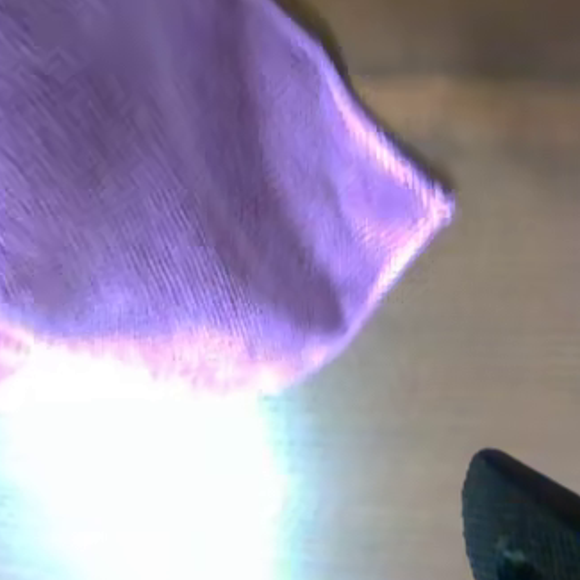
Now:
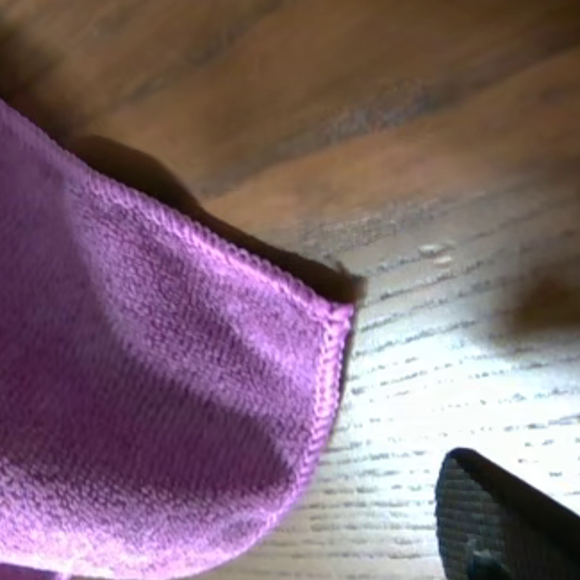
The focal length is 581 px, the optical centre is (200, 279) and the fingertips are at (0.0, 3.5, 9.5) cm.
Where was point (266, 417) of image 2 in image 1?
[340, 276]
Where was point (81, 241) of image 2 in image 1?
[261, 67]
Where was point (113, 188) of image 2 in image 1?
[300, 33]
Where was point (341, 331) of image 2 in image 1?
[436, 227]
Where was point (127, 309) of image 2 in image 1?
[286, 145]
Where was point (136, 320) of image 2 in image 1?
[290, 157]
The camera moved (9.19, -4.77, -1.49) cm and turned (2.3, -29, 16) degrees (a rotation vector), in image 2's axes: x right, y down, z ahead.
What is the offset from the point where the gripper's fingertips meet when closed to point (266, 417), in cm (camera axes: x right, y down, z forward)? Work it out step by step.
Same point in image 1: (340, 276)
Lens distortion: small
Without the rotation = (340, 276) rotated by (-2.3, 29, -16) degrees = (722, 201)
Parallax in x = 722 - 266 = 456 px
Pixels from centre = 722 - 200 = 522 px
Depth = (focal length * move right - pixels from centre * move ahead) / parallax = (581 * 9.19 - 522 * (-1.49)) / 456 = (5339.39 - (-777.78)) / 456 = 6117.17 / 456 = 13.4 cm
Right of the camera = (x - centre x) * depth / focal length = (266 - 200) * 13.4 / 581 = 1.5 cm
Down from the camera = (y - centre y) * depth / focal length = (417 - 279) * 13.4 / 581 = 3.2 cm
From the fingertips = (right, down, depth) - fingertips = (1.5, 3.2, 13.4) - (0.0, 3.5, 9.5) = (1.5, -0.3, 3.9) cm
Between the fingers? no
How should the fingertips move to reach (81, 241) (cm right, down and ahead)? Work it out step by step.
Same point in image 1: (261, 67)
Lens distortion: small
Without the rotation = (261, 67) rotated by (-2.3, 29, -16) degrees = (522, 3)
Parallax in x = 522 - 81 = 441 px
Pixels from centre = 522 - 200 = 322 px
Depth = (focal length * move right - pixels from centre * move ahead) / parallax = (581 * 9.19 - 322 * (-1.49)) / 441 = (5339.39 - (-479.78)) / 441 = 5819.17 / 441 = 13.2 cm
Right of the camera = (x - centre x) * depth / focal length = (81 - 200) * 13.2 / 581 = -2.7 cm
Down from the camera = (y - centre y) * depth / focal length = (241 - 279) * 13.2 / 581 = -0.9 cm
From the fingertips = (right, down, depth) - fingertips = (-2.7, -0.9, 13.2) - (0.0, 3.5, 9.5) = (-2.7, -4.4, 3.7) cm
Between the fingers? no
